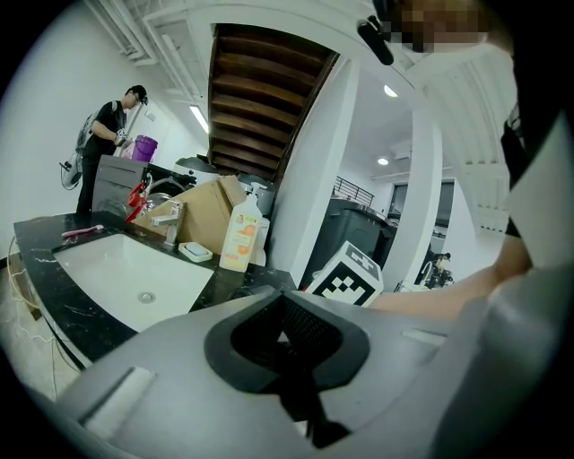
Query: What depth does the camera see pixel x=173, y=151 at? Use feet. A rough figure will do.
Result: Pixel x=173, y=151 sits about 8 feet away.
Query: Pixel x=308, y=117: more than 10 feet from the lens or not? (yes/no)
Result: No
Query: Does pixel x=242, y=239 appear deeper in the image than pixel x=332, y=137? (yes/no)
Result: No
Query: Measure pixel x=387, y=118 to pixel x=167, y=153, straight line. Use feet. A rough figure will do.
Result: 17 feet or so.
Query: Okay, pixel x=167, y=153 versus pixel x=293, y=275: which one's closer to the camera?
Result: Pretty sure it's pixel x=293, y=275.
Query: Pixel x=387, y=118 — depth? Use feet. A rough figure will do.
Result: About 7 feet.
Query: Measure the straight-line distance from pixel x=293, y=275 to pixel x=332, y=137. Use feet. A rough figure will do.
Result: Close to 3 feet.
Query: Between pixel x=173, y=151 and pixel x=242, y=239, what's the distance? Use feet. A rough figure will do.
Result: I get 12 feet.
